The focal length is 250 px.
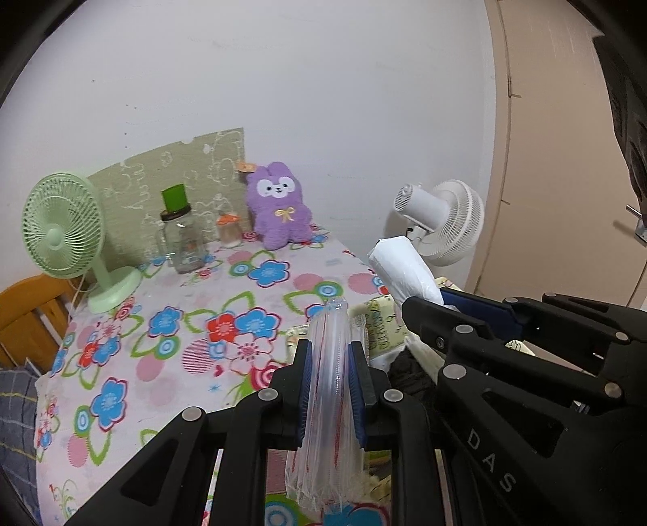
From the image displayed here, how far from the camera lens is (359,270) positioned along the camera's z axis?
0.47 metres

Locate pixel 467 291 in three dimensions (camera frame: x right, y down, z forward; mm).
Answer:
(803, 51, 1252)

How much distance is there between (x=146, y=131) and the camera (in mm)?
388

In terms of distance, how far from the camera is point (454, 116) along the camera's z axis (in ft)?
2.33

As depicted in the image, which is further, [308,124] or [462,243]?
[462,243]

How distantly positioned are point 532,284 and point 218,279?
3.894 ft

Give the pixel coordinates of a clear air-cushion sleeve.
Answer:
(330,332)

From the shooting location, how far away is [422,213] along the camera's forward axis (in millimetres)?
654

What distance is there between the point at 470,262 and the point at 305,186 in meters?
1.00

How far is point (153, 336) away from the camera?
0.33 metres

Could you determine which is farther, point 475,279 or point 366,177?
point 475,279

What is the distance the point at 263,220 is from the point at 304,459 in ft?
1.67

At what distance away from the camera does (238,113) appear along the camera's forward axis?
47.4 cm

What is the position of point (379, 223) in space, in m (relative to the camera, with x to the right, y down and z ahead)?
(0.185, -0.206, 0.835)

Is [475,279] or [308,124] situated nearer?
[308,124]

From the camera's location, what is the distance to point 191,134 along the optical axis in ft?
1.48

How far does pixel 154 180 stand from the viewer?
0.46m

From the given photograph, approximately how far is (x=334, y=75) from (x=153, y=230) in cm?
63.4
